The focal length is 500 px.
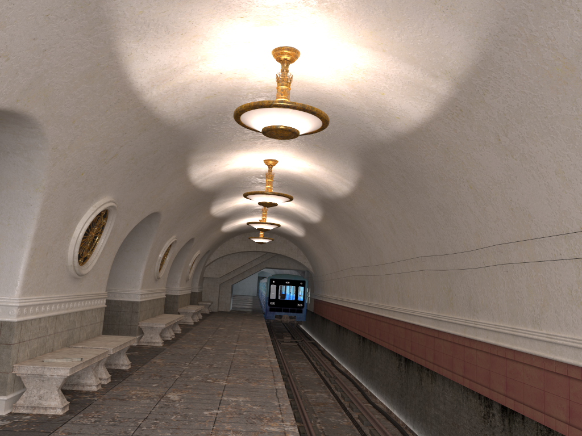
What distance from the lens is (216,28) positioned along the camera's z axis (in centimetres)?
475

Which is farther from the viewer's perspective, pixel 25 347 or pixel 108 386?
pixel 108 386

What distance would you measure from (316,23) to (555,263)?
3.29 m

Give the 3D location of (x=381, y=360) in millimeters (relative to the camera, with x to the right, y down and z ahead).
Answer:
(2141, 3384, 11981)

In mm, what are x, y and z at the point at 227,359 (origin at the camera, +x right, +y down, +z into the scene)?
(-1272, 2836, 10119)

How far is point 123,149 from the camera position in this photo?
643 centimetres

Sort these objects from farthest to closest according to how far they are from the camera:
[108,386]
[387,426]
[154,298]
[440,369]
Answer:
[154,298], [387,426], [440,369], [108,386]

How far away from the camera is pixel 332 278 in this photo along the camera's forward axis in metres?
18.9

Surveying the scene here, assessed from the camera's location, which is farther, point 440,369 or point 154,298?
point 154,298

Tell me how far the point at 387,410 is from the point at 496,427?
491 centimetres

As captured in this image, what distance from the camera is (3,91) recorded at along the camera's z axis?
383 cm

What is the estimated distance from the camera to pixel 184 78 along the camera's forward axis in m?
5.61

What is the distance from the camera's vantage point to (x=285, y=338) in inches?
942

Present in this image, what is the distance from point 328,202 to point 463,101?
7419 mm

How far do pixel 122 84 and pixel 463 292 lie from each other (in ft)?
17.3

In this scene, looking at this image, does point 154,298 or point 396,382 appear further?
point 154,298

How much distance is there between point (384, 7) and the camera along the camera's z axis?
14.0ft

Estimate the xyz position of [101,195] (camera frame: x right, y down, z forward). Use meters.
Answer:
(-2.60, -0.32, 6.92)

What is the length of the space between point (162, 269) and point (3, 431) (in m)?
8.72

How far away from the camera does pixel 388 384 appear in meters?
11.2

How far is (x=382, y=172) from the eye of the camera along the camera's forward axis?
26.6 feet

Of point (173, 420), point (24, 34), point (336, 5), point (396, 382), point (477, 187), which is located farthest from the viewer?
point (396, 382)

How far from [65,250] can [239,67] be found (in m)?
3.29
